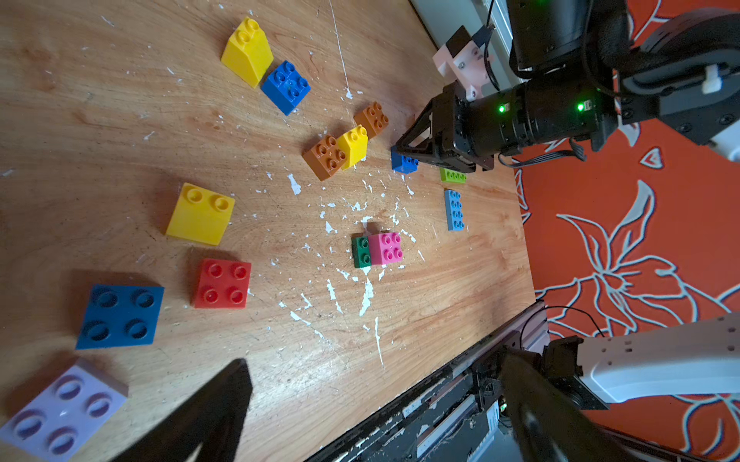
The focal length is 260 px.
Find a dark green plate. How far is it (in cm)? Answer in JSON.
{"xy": [362, 253], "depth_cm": 28.5}
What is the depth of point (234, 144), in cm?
22.1
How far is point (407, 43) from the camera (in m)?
0.428
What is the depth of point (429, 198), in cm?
40.7
